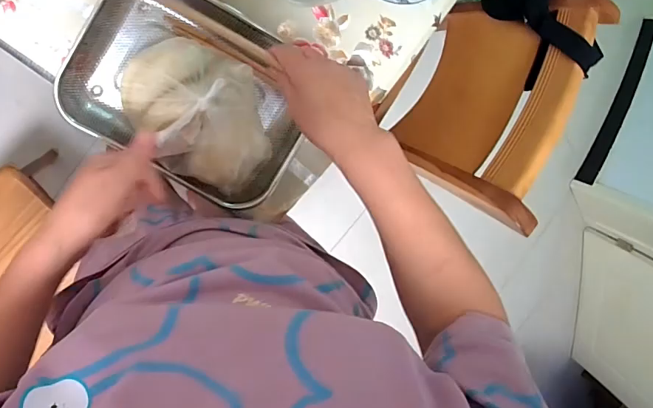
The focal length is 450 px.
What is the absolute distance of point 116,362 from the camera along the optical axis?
22.3cm

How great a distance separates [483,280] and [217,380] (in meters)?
0.25

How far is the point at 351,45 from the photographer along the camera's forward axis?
590mm

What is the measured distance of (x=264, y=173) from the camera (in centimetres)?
58.1

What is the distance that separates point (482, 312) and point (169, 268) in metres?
0.26

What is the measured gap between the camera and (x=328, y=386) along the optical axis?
0.787 feet

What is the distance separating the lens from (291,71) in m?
0.42

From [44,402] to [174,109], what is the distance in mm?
314

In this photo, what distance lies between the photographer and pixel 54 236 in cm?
29.7

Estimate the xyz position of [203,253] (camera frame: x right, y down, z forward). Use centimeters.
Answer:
(-9.3, 3.7, 33.5)

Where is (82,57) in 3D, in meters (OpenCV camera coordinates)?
(-0.275, -0.180, 0.459)

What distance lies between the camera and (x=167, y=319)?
25.4 centimetres

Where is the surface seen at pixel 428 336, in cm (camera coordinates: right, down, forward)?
(10.0, 11.7, 40.2)

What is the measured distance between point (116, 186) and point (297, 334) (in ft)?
0.64

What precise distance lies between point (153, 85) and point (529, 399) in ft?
1.44

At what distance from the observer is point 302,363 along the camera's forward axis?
0.25 metres

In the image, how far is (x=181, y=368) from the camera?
0.23m
